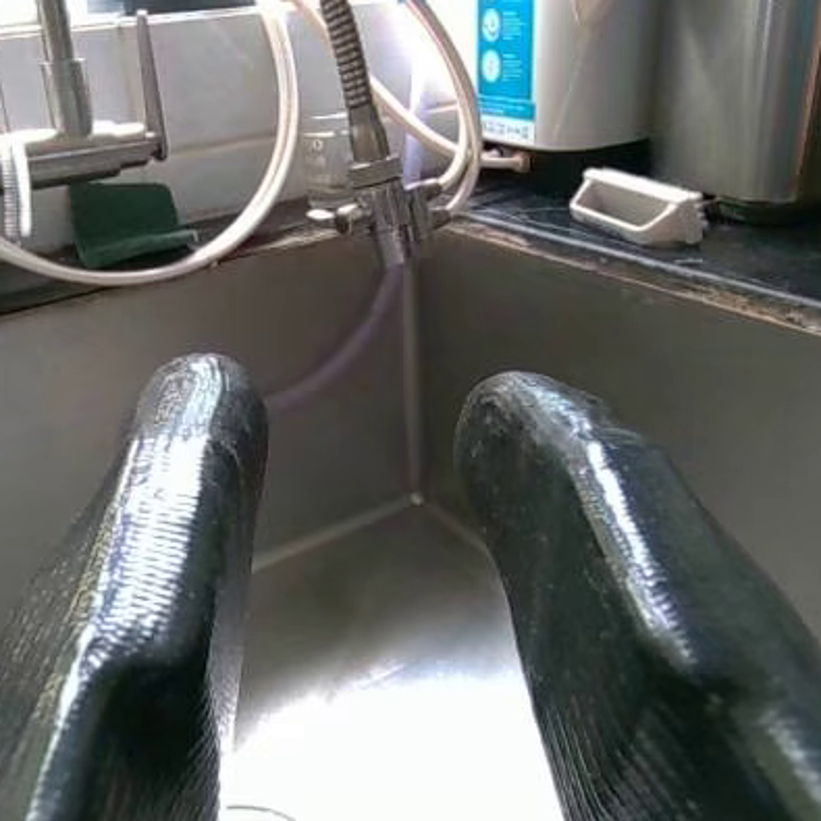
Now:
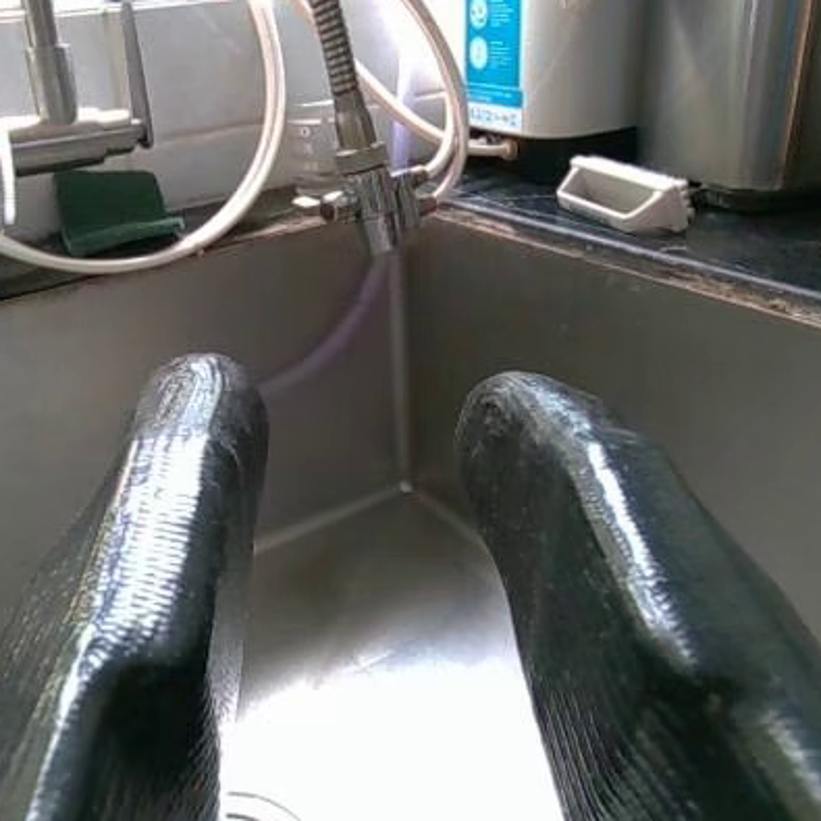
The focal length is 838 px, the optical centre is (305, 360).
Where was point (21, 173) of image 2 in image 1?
[37, 186]
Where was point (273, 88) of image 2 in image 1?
[286, 101]
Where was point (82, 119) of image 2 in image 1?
[97, 132]
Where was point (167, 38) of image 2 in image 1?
[181, 52]
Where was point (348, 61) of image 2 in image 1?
[362, 74]
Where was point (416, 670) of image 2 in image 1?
[429, 683]
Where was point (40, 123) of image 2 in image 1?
[56, 136]
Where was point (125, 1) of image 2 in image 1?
[140, 15]
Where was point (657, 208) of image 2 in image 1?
[671, 221]
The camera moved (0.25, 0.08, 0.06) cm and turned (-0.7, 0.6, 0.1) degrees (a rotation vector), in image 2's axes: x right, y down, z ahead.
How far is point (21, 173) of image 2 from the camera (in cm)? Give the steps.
Same point in image 1: (37, 186)
Lens distortion: small
With the camera's turn undone = (37, 186) rotated by (0.7, -0.6, -0.1) degrees = (26, 175)
Parallax in x = 26 - 21 = 5 px, too small to triangulate
Depth: about 44.4 cm
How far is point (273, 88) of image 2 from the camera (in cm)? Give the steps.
Same point in image 1: (286, 101)
Lens distortion: small
With the camera's turn undone = (286, 101) rotated by (0.7, -0.6, -0.1) degrees = (277, 90)
Parallax in x = 277 - 273 = 4 px, too small to triangulate
Depth: about 52.6 cm
